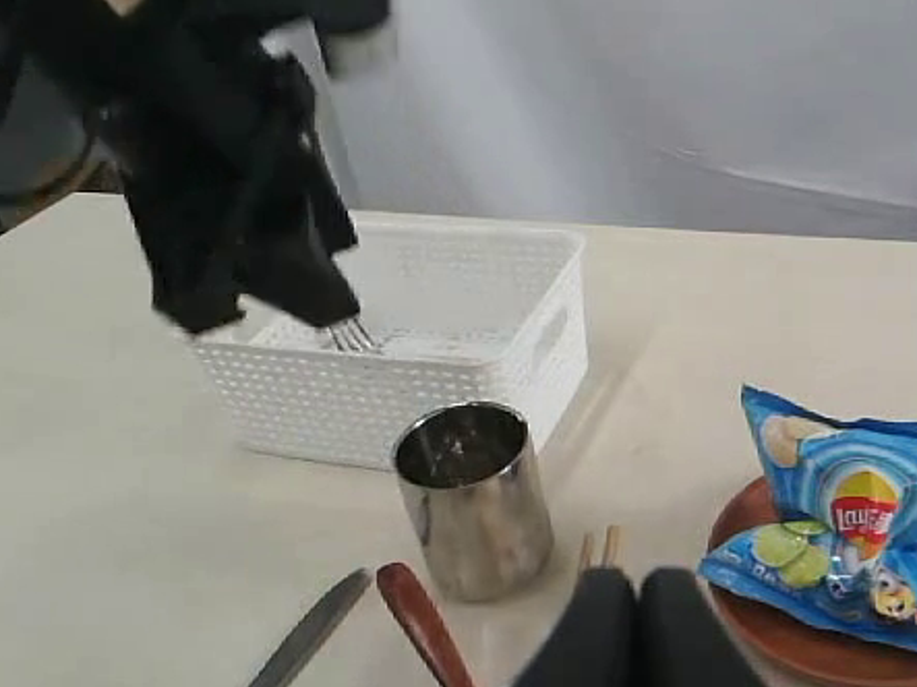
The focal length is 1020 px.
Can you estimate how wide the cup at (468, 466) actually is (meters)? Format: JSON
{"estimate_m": 0.060}

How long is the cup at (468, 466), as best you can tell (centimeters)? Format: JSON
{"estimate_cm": 9.8}

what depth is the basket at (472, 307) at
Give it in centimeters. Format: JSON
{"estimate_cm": 71.7}

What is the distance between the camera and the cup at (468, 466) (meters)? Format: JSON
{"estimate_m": 0.524}

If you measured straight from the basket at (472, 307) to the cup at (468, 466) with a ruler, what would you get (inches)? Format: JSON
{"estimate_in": 8.5}

